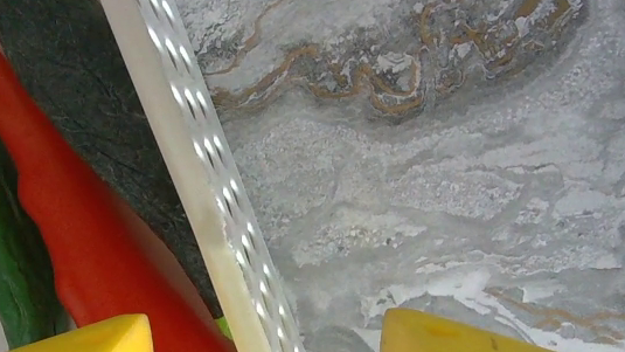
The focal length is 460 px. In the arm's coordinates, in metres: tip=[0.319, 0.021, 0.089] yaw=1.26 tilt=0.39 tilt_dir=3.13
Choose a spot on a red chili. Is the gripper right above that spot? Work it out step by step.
Red chili: at (87, 267)
Going straight down, the gripper lands at: (290, 242)
Gap right in the picture ≈ -0.064 m
Gap up in the picture ≈ -0.002 m
Picture right, in the arm's axes = (cos(yaw), sin(yaw)) = (cos(1.26), sin(1.26)) = (0.306, 0.952)
Picture up, in the arm's axes = (-sin(yaw), cos(yaw)) = (-0.952, 0.306)
Move = gap right · picture right + gap up · picture up = -0.064 · (0.306, 0.952) + (-0.002) · (-0.952, 0.306) = (-0.018, -0.062) m
Target = tip + move = (0.319, 0.021) + (-0.018, -0.062) = (0.301, -0.041) m
Length of the move = √((-0.018)² + (-0.062)²) = 0.065 m
Lined up (within 0.02 m)? 0.065 ≥ 0.02, so no
